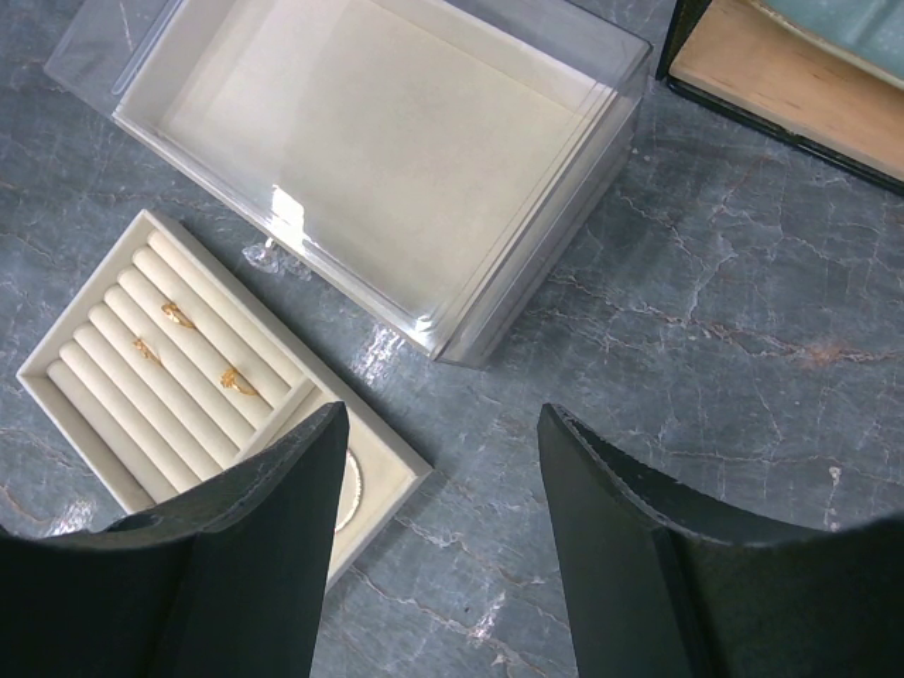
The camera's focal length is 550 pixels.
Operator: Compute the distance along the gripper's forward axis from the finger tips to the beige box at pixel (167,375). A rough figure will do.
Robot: That'd be 0.12 meters.
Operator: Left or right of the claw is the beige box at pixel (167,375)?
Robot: Left, I think.
